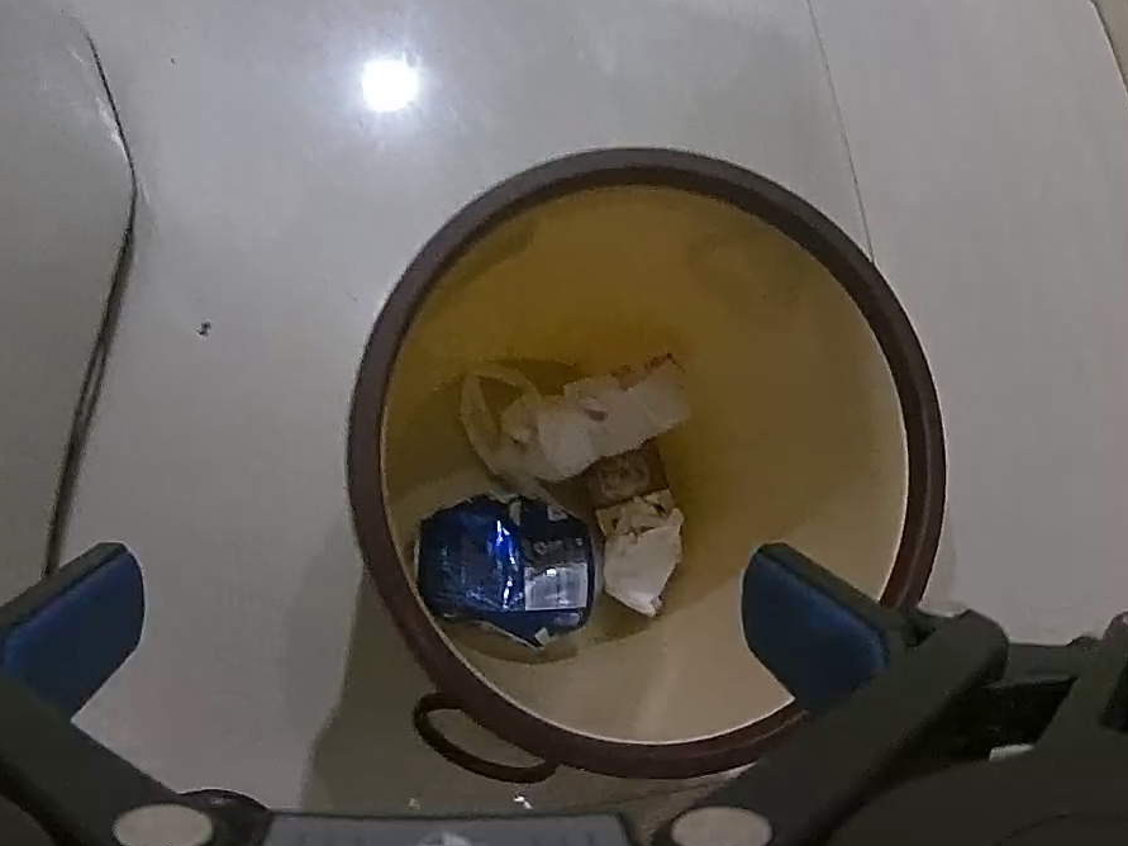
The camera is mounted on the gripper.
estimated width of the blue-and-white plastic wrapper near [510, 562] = 111 mm
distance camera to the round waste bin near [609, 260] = 460 mm
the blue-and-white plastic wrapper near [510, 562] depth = 544 mm
